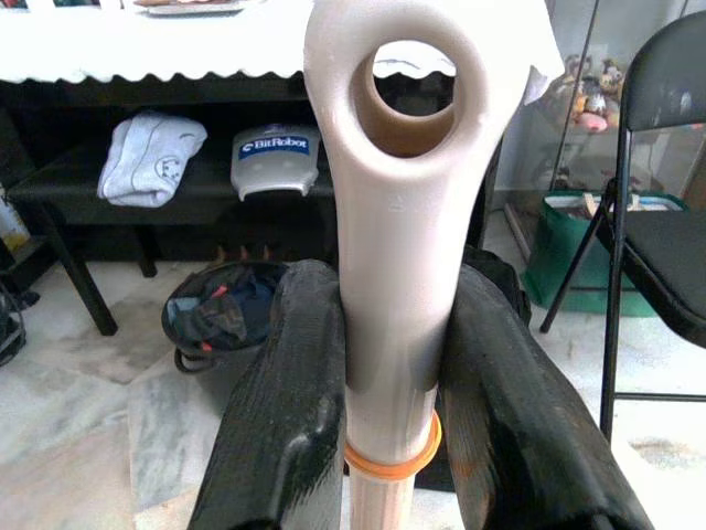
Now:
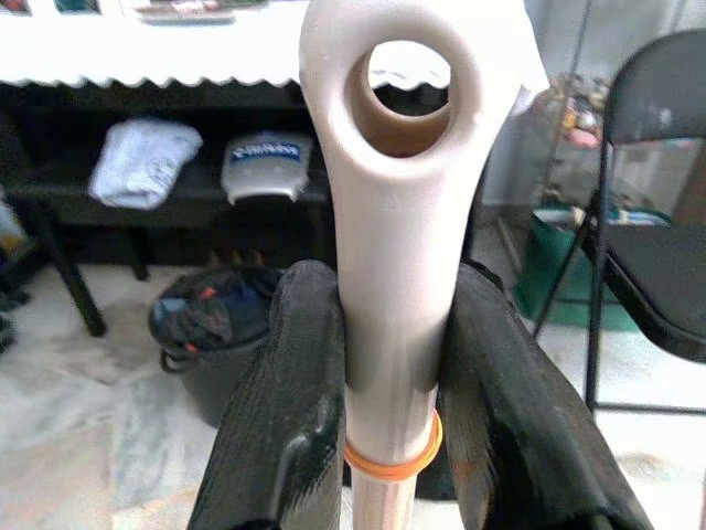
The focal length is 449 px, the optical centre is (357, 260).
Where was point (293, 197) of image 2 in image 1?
[303, 191]
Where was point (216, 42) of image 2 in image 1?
[222, 35]
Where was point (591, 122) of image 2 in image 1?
[601, 104]
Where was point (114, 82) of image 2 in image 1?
[116, 77]
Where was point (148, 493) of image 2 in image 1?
[168, 491]
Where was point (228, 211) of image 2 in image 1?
[239, 208]
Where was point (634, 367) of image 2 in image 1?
[651, 354]
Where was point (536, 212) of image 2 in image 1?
[546, 198]
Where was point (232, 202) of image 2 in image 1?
[241, 198]
